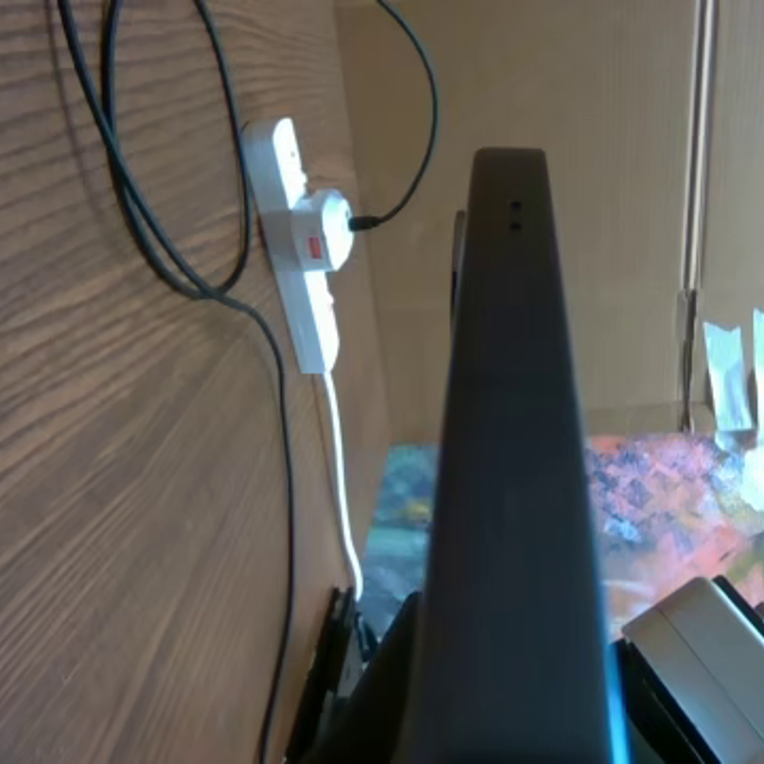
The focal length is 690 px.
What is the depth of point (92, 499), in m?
0.284
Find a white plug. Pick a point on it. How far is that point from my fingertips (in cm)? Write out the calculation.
Where the fingertips would meet: pixel (451, 627), depth ≈ 9.5 cm
White plug: pixel (308, 234), depth ≈ 50.5 cm
Ahead = object depth - fingertip depth = 50.5 - 9.5 = 41.0 cm
Right of the fingertips ≈ -10.9 cm
Down from the fingertips ≈ -14.3 cm
Total distance = sqrt(ahead^2 + right^2 + down^2) = sqrt(41.0^2 + (-10.9)^2 + (-14.3)^2) = 44.8 cm
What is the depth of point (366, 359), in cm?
87.7
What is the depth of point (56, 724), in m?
0.252
